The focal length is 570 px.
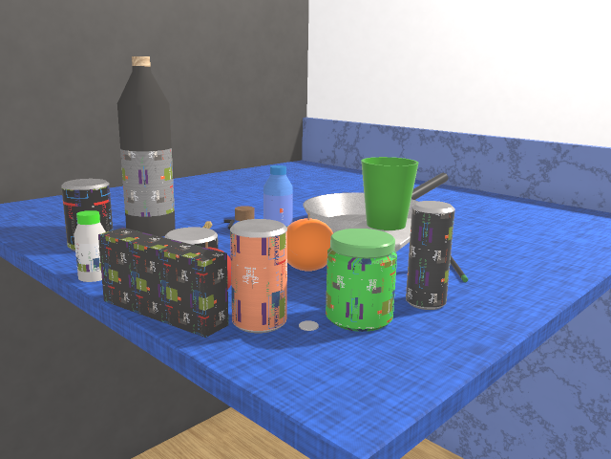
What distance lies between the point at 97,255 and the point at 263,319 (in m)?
0.294

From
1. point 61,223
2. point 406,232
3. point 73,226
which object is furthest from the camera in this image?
point 61,223

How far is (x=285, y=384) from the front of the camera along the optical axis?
1.813ft

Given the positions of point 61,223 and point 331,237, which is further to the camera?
point 61,223

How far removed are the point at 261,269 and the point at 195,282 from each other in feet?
0.247

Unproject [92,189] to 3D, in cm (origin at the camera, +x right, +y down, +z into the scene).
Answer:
(-34.1, -6.3, 90.4)

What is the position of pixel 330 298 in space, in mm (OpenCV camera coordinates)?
(30, 82, 674)

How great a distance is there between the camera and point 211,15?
152.5cm

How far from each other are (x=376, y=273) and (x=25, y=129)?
37.68 inches

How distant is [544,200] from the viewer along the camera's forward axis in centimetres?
135.2

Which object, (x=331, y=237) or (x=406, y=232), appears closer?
(x=331, y=237)

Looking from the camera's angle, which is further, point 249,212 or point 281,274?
point 249,212

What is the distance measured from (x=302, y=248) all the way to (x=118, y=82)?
809 mm

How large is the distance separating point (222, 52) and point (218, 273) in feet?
3.565

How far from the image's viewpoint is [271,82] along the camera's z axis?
67.96 inches

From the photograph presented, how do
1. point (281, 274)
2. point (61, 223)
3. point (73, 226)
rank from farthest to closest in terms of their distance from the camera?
point (61, 223) → point (73, 226) → point (281, 274)

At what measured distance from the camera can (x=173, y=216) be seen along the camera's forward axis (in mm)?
1040

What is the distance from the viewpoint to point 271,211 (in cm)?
104.0

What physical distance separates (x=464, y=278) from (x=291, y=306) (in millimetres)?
268

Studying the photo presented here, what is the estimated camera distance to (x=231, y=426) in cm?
178.4

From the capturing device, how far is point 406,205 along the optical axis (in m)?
0.800

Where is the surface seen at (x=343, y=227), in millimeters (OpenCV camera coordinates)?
(66, -4, 991)

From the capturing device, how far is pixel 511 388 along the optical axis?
4.945 feet
